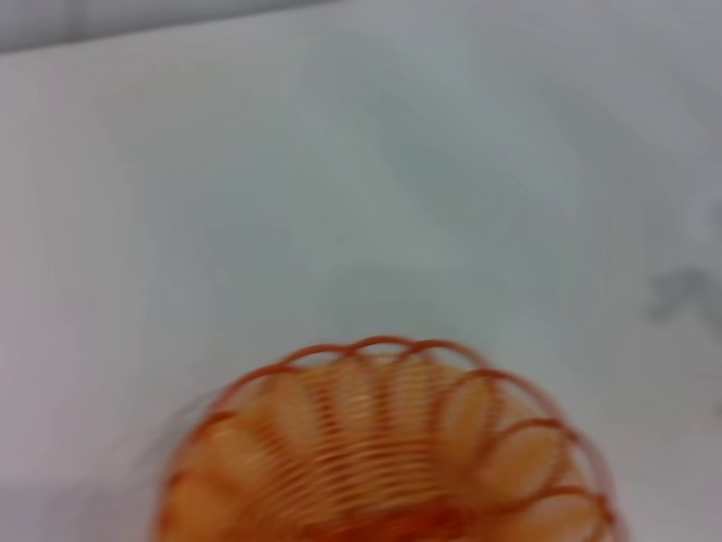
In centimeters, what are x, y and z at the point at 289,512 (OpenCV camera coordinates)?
(-2.6, 9.7, 28.1)

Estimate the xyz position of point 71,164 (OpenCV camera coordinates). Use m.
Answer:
(-0.138, -0.054, 0.340)

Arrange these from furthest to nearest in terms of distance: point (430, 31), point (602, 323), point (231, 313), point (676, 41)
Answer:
1. point (676, 41)
2. point (430, 31)
3. point (602, 323)
4. point (231, 313)

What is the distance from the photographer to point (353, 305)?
352 millimetres

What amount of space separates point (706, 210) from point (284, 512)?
398mm

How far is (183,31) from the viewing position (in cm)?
42.2

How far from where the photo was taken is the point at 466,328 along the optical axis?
36.9cm

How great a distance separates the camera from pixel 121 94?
1.236 feet

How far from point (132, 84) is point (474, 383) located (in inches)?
9.70

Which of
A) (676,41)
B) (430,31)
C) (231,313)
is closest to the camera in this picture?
(231,313)

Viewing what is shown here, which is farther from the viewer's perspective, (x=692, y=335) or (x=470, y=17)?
(x=470, y=17)

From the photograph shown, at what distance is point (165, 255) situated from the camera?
0.329 m

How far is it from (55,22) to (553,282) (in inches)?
12.63

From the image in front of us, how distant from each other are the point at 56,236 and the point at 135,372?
0.249 ft

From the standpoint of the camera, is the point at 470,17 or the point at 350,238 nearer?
the point at 350,238

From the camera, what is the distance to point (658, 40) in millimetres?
646

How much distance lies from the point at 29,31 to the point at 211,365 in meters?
0.219

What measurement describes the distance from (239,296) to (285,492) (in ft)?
0.315

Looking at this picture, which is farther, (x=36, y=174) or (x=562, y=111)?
(x=562, y=111)

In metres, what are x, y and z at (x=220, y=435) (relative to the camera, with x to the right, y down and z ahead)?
(-0.055, 0.067, 0.287)

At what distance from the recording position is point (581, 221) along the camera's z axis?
0.455 meters

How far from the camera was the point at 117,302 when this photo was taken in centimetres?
30.7

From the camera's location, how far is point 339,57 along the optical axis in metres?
0.461
